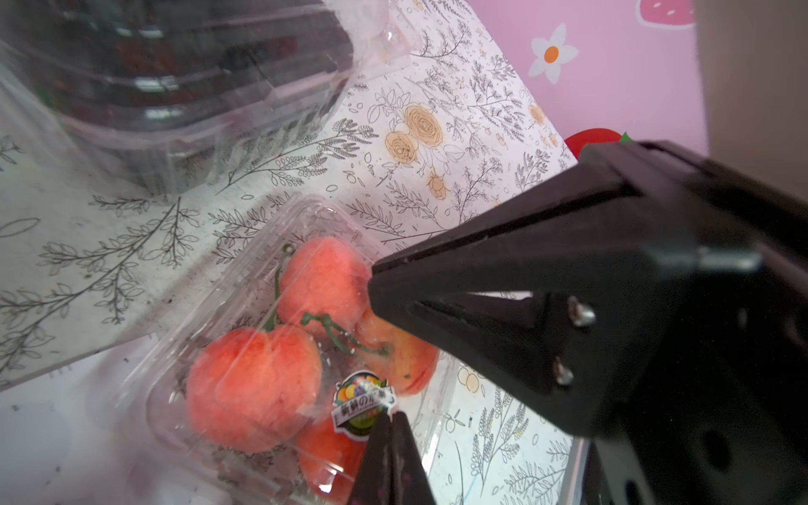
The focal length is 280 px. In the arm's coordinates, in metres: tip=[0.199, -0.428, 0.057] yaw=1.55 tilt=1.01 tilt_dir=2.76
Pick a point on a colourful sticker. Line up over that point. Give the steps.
Colourful sticker: at (363, 405)
Spot straight below the gripper: (348, 417)
Offset right in the picture ≈ -0.011 m, ignoring height (the point only appears right of the landing spot because of the viewpoint)
Offset up in the picture ≈ 0.005 m
Picture right, in the arm's axes = (cos(yaw), sin(yaw)) = (cos(1.55), sin(1.55)) = (0.021, 1.000)
Picture up, in the arm's axes = (-sin(yaw), cos(yaw)) = (-1.000, 0.021)
Move = offset right · picture right + offset up · picture up = -0.011 · (0.021, 1.000) + 0.005 · (-1.000, 0.021) = (-0.005, -0.011) m
Target = tip + move = (0.199, -0.428) + (-0.005, -0.011) = (0.194, -0.439) m
Distance to move = √((-0.005)² + (-0.011)²) = 0.012 m
Lined up to begin with (within 0.02 m)? 0.012 < 0.02, so yes
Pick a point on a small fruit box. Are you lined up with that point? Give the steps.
Small fruit box: at (280, 350)
Spot straight below the gripper: (348, 417)
Offset right in the picture ≈ -0.037 m
Offset up in the picture ≈ 0.020 m
Picture right, in the arm's axes = (cos(yaw), sin(yaw)) = (cos(1.55), sin(1.55)) = (0.021, 1.000)
Picture up, in the arm's axes = (-sin(yaw), cos(yaw)) = (-1.000, 0.021)
Move = offset right · picture right + offset up · picture up = -0.037 · (0.021, 1.000) + 0.020 · (-1.000, 0.021) = (-0.021, -0.037) m
Target = tip + move = (0.199, -0.428) + (-0.021, -0.037) = (0.178, -0.465) m
Distance to move = √((-0.021)² + (-0.037)²) = 0.043 m
Lined up (within 0.02 m)? 0.043 ≥ 0.02, so no
